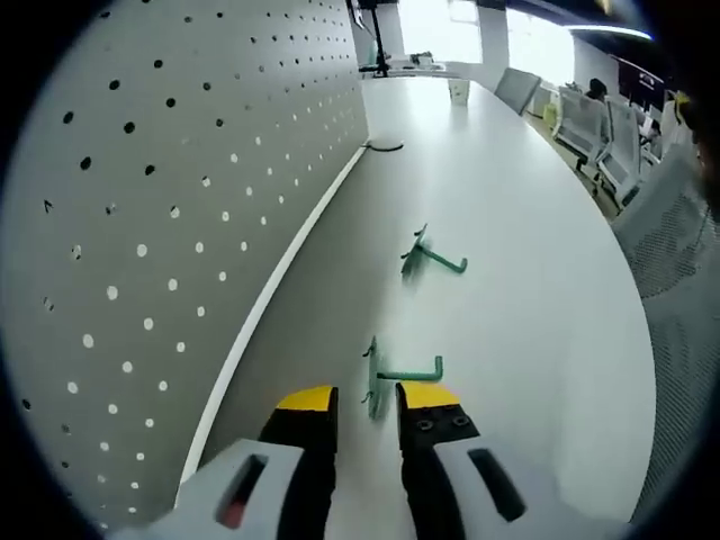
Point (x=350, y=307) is 0.0 cm above the table.
